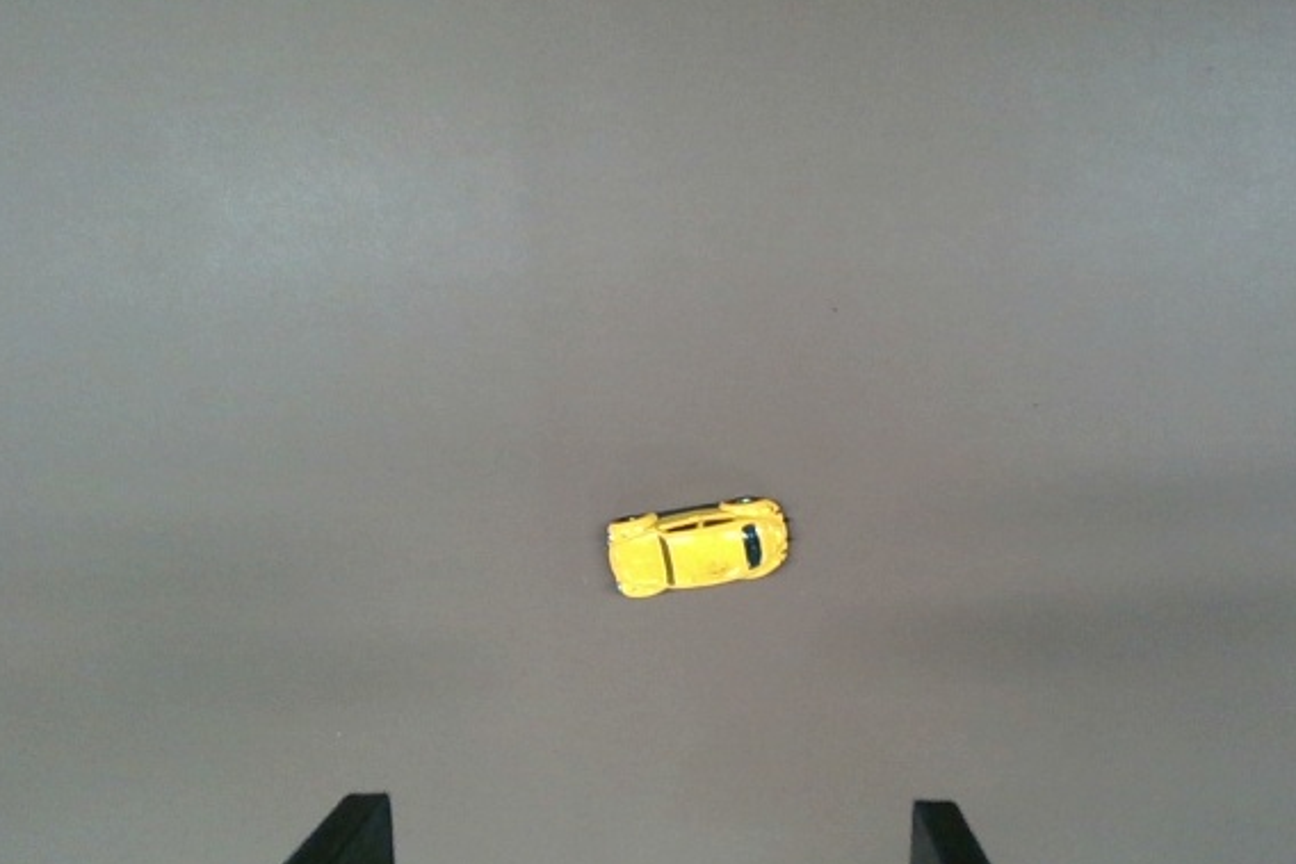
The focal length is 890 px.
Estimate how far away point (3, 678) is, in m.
0.569
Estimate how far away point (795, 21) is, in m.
0.470
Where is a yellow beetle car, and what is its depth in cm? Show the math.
Position in the image: (724, 541)
Edge pixels: (609, 561), (787, 531)
Size in pixels = √((787 - 609)² + (561 - 531)²) = 181 px
Actual size ≈ 10.4 cm
Depth = focal length · actual size / size in pixels = 890 · 10.4 / 181 = 51.1 cm
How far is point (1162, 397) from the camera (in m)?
0.504
